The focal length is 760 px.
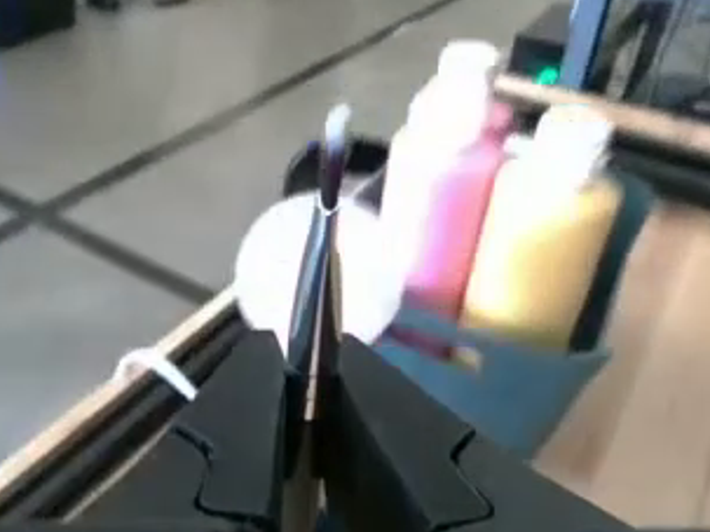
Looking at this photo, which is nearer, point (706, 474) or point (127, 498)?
point (127, 498)

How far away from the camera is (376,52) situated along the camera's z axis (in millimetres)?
3532

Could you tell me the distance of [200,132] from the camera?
2656 mm

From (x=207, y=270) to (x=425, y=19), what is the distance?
2.523 m

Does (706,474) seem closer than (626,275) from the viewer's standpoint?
Yes

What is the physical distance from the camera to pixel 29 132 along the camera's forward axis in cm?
252.7

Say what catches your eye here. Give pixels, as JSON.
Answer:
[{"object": "thin dark brush", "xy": [315, 268]}]

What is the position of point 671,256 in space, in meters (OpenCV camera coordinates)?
(0.217, -0.007, 0.569)

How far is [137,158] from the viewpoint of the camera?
2449 millimetres

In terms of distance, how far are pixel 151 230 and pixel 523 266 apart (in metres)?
1.873

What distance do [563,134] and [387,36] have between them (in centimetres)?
359.2

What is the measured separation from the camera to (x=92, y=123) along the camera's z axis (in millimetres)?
2636

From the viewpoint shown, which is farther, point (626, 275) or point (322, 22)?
point (322, 22)

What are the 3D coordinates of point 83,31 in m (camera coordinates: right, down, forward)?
(-1.293, -1.118, 3.437)

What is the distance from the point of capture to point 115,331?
172.0cm

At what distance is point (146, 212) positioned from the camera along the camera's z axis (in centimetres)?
217.3

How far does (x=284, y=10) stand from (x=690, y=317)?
3728mm

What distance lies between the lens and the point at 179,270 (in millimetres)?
1955
